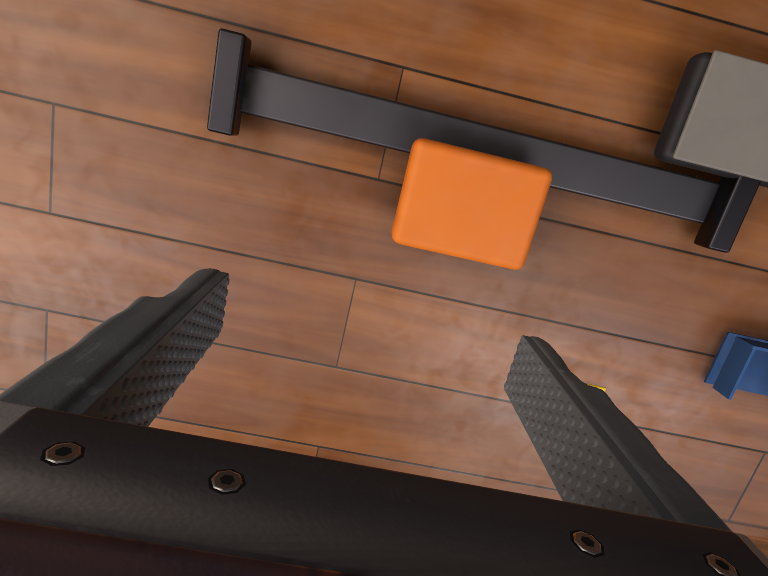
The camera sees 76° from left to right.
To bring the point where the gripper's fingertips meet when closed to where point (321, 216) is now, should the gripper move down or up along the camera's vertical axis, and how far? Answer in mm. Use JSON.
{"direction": "up", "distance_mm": 86}

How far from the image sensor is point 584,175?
1.460 ft

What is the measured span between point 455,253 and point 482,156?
0.08m

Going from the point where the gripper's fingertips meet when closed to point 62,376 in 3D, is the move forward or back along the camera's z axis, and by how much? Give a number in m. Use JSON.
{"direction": "back", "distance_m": 0.091}

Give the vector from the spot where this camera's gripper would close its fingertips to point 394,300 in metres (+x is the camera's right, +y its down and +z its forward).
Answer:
(0.015, -0.004, 0.311)

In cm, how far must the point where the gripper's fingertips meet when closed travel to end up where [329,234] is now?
30.2

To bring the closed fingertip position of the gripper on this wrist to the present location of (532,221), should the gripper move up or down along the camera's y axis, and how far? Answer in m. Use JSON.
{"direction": "up", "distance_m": 0.073}

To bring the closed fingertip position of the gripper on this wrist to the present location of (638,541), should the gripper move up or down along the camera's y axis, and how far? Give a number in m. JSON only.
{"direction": "down", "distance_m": 0.020}

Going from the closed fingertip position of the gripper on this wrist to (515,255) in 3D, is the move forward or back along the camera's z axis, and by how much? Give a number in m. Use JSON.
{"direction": "forward", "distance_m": 0.235}

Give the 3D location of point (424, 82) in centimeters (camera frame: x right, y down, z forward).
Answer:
(3.6, -18.4, 43.6)

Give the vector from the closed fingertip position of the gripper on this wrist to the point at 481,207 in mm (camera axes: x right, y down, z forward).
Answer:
(86, -84, 222)

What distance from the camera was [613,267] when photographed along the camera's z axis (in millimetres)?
492

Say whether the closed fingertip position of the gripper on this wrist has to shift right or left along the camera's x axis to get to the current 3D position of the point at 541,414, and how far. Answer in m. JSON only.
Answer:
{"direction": "right", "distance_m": 0.054}

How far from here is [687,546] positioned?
0.239 ft

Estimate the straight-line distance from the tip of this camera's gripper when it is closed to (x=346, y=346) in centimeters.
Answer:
33.0

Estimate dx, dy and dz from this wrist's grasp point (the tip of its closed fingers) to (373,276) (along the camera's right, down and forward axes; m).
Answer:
(-0.006, -0.029, 0.303)

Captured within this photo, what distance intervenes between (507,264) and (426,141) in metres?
0.13

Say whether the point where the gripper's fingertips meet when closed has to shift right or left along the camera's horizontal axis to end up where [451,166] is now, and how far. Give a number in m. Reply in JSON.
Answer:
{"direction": "right", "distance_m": 0.059}

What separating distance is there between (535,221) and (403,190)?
115 mm

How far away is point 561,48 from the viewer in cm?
43.0
